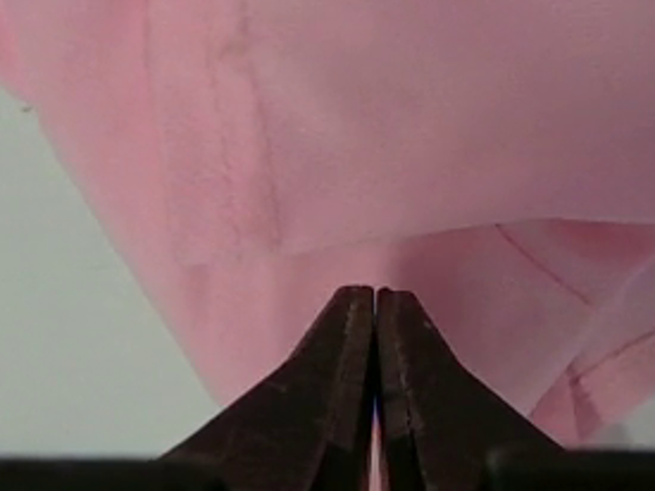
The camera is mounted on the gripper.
How much distance separates the camera from pixel 618,313, in inches? Number only.
6.6

How much distance separates the camera from pixel 194,232, in inches? Number only.
6.0

How much distance separates the camera from pixel 63,227, in inches? Number only.
7.9

